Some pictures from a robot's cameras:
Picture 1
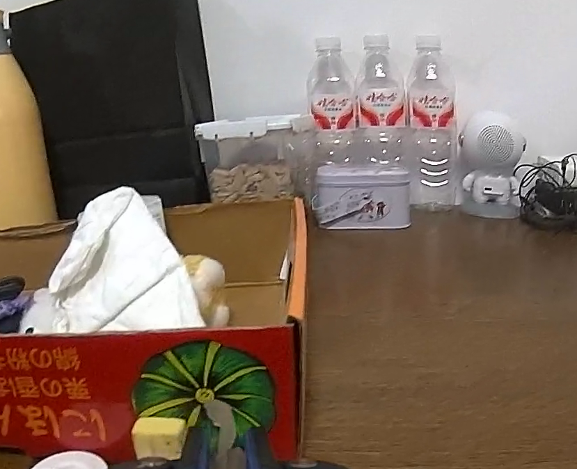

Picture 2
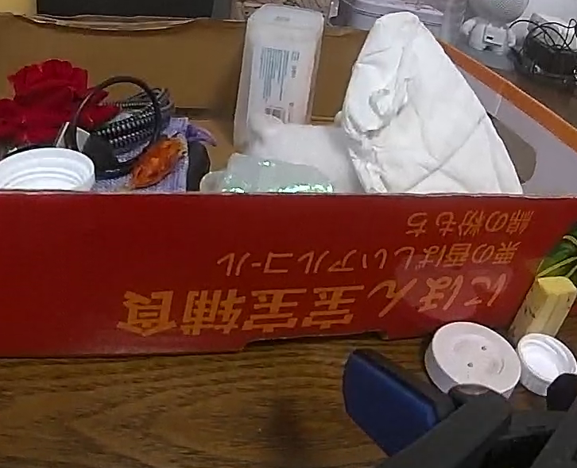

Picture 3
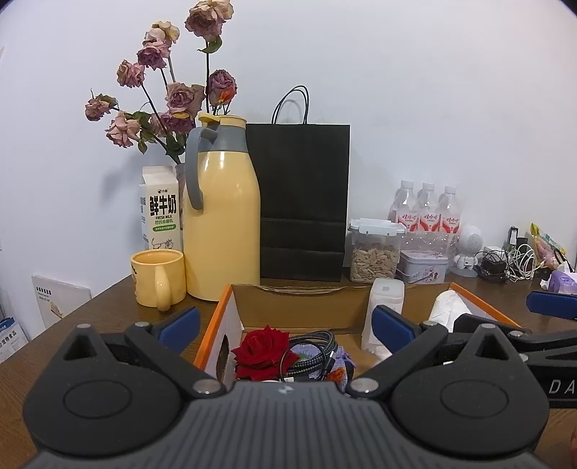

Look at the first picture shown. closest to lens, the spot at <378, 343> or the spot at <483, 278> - The spot at <378, 343>.
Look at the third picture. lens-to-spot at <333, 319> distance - 0.35 meters.
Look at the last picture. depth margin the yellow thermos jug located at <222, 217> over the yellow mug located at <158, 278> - 0.06 meters.
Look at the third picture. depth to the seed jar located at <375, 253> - 0.53 meters.
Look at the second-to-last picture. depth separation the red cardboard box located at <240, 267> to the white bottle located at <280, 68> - 0.14 meters.
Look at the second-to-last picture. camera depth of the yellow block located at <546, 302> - 0.24 meters.
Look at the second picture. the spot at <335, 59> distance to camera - 0.40 meters.
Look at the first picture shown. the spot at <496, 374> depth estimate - 0.27 meters.
